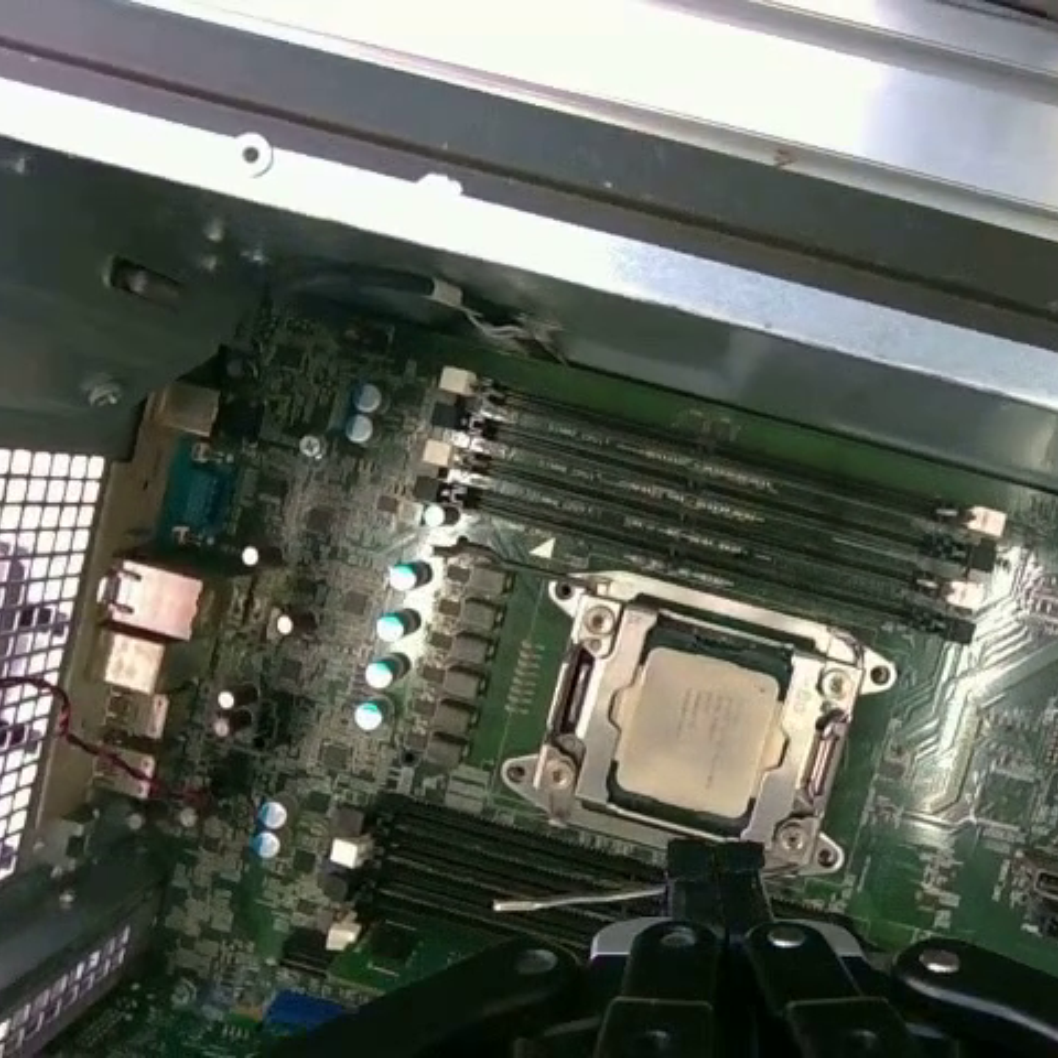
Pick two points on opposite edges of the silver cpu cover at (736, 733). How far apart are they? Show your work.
True span ~ 8.3 cm
Opposite edges: (558, 687), (839, 761)
Span in the image = sqrt((839 - 558)**2 + (761 - 687)**2) = 291 px
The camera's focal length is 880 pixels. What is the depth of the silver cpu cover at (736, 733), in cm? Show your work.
Distance = focal length * true span / span in the image = 880 * 8.3 / 291 = 25.1 cm
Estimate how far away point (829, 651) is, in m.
0.250
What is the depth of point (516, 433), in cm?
24.9
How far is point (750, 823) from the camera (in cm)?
24.8
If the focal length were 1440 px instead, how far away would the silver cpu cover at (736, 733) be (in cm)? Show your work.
Distance = focal length * true span / span in the image = 1440 * 8.3 / 291 = 41.1 cm
